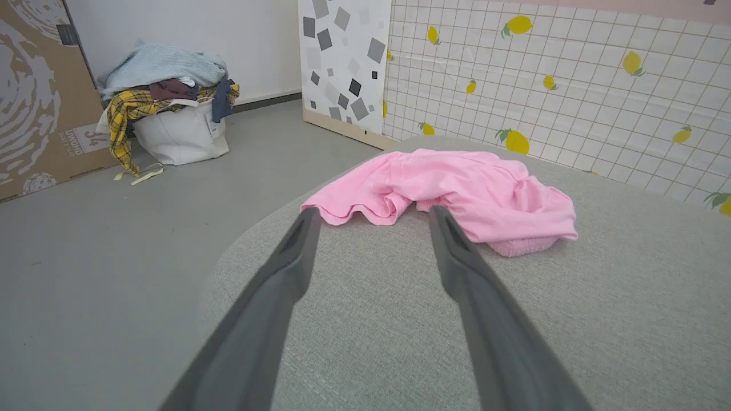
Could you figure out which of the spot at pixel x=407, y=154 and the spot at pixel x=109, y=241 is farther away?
the spot at pixel x=109, y=241
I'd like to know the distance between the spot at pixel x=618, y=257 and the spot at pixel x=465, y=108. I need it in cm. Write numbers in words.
eighty-three centimetres
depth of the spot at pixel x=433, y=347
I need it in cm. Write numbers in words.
twenty-one centimetres
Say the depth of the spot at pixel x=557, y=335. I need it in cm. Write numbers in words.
twenty-one centimetres
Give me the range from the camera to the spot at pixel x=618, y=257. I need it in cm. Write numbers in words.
twenty-seven centimetres
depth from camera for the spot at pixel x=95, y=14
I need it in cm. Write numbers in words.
one hundred seven centimetres
